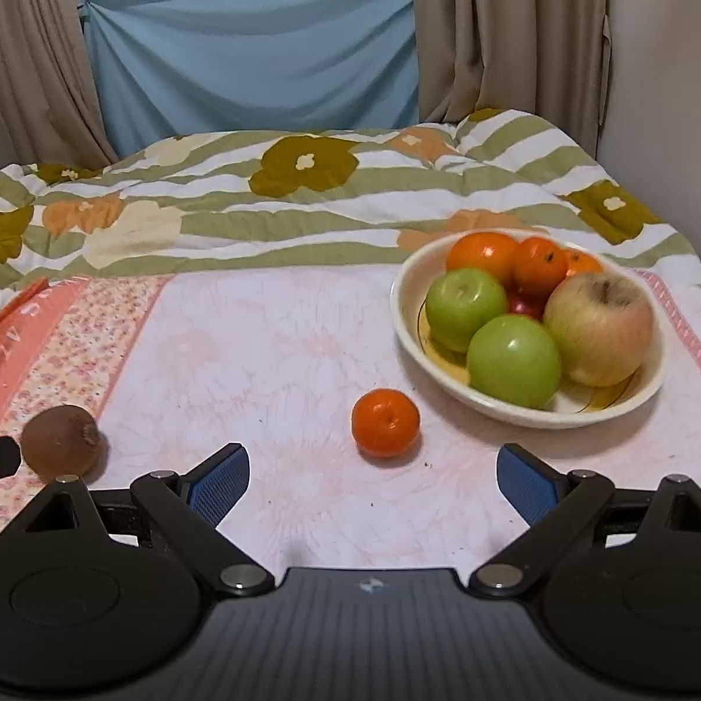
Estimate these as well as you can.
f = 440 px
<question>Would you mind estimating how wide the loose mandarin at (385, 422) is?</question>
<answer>3.6 centimeters</answer>
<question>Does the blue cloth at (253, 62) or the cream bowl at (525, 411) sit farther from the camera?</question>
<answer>the blue cloth</answer>
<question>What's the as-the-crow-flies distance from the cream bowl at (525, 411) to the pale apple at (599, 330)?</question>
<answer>6.4 centimeters</answer>
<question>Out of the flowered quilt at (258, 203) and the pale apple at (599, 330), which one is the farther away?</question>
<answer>the flowered quilt</answer>
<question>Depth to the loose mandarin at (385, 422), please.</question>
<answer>22.4 centimeters</answer>
